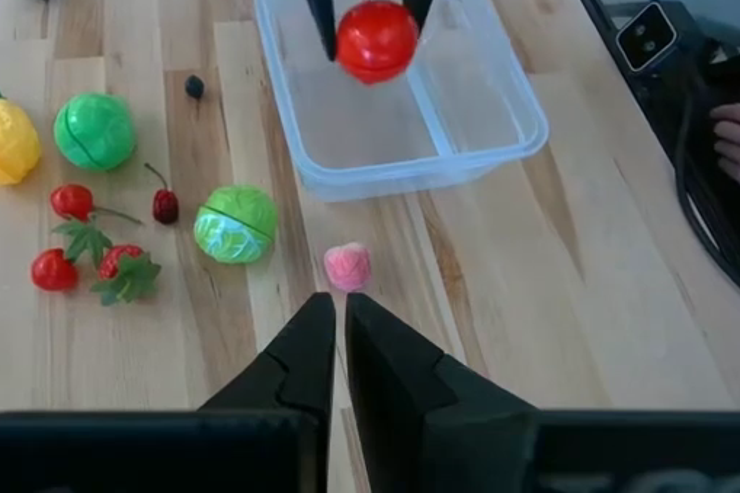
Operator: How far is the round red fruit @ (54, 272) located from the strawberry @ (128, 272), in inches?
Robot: 1.8 in
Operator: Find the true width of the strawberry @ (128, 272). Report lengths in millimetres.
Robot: 35 mm
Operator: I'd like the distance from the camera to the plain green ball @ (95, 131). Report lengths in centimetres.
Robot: 30.1 cm
